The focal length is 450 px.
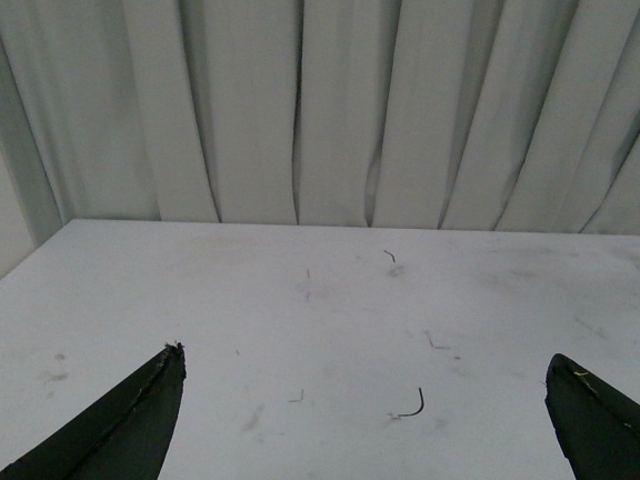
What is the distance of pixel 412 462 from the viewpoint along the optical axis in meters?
0.355

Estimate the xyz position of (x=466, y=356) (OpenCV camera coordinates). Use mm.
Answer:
(155, 124, 466)

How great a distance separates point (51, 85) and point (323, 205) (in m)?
0.401

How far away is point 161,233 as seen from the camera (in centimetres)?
68.1

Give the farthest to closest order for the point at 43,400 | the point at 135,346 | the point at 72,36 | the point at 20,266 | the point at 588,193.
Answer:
the point at 588,193, the point at 20,266, the point at 72,36, the point at 135,346, the point at 43,400

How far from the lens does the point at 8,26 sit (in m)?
0.544

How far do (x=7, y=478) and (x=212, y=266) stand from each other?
1.820 feet

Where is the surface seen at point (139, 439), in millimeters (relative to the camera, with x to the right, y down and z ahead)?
(-33, 36, 79)

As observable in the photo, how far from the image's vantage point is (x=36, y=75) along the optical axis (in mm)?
577

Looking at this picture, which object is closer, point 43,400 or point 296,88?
point 43,400

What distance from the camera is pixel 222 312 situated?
52.2cm

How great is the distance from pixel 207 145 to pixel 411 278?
0.343 metres

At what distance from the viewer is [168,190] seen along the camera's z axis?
0.677m

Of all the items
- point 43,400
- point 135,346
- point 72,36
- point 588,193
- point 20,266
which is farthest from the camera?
point 588,193

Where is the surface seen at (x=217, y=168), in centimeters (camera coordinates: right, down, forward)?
(-15.1, -10.5, 65.5)

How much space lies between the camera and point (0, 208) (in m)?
0.566

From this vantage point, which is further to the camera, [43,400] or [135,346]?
[135,346]

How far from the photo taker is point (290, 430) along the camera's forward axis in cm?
37.8

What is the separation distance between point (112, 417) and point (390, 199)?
623mm

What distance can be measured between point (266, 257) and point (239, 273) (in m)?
0.053

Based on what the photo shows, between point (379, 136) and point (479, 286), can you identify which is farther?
point (379, 136)

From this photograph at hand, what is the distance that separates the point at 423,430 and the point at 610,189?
19.72 inches

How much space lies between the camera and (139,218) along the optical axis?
71.4cm
